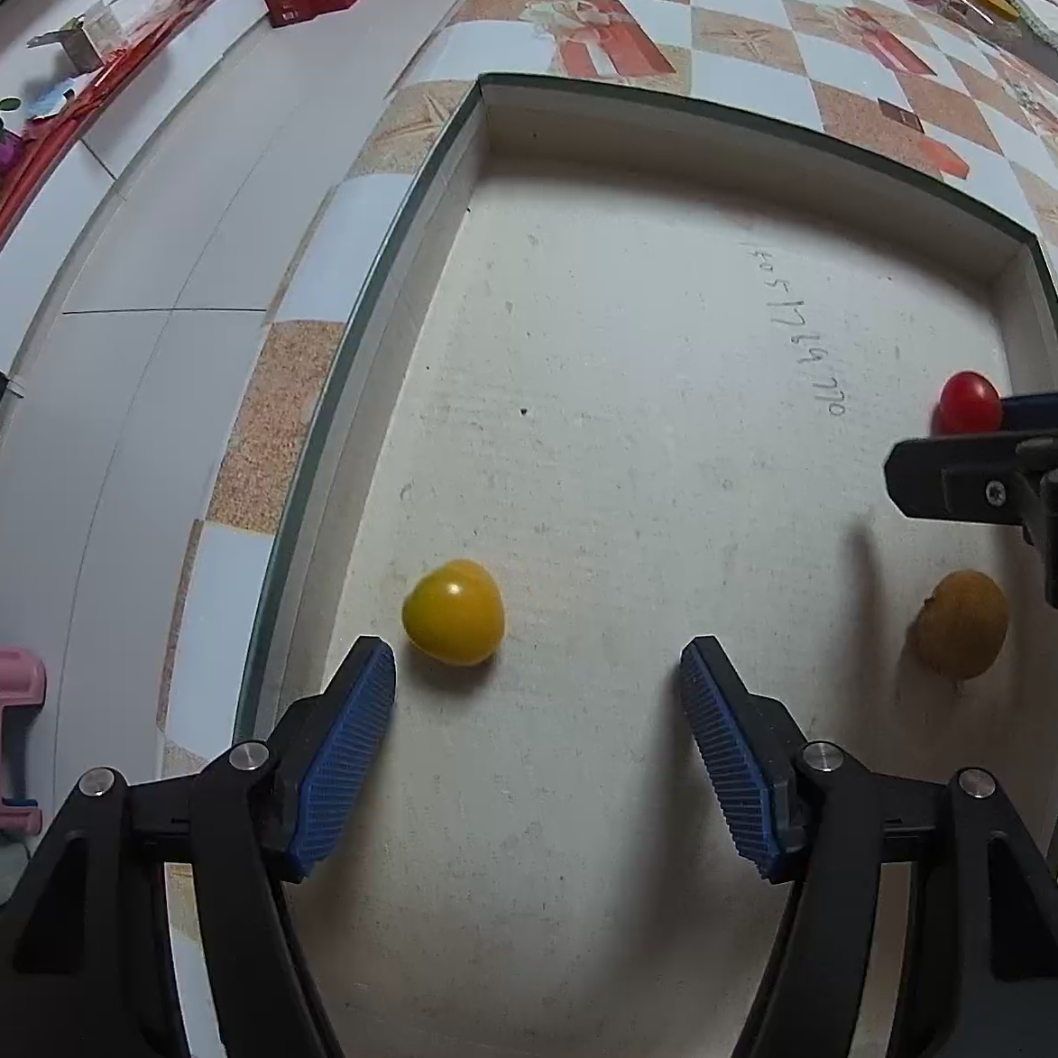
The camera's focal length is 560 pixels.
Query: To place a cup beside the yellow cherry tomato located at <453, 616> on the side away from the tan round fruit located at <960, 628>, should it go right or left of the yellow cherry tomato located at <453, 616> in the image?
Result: Left
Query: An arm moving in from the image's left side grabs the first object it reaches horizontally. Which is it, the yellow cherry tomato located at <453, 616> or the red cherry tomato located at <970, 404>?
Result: The yellow cherry tomato
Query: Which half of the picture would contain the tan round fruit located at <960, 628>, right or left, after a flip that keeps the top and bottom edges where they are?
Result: Left
